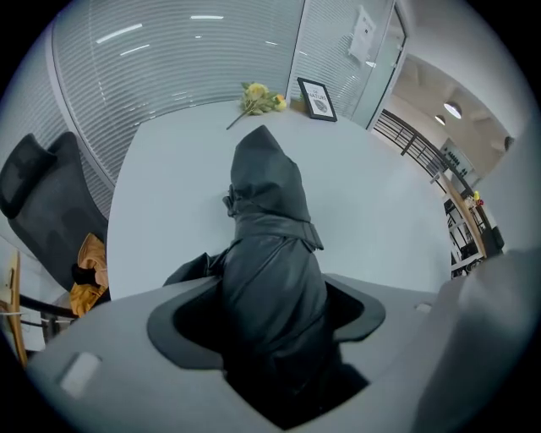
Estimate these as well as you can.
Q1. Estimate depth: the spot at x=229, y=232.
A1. 14.1 cm

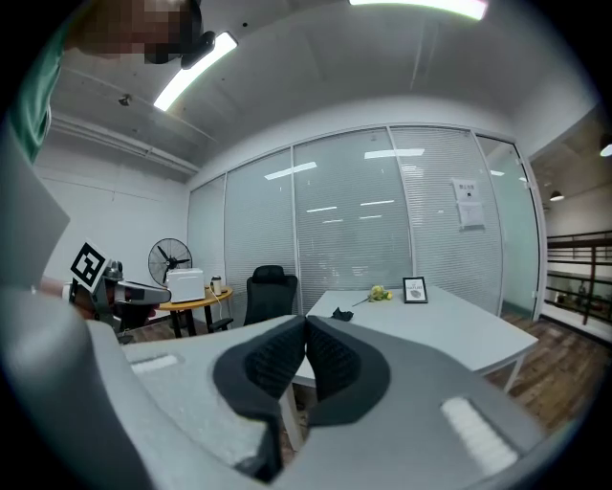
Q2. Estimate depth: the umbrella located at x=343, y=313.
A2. 69.4 cm

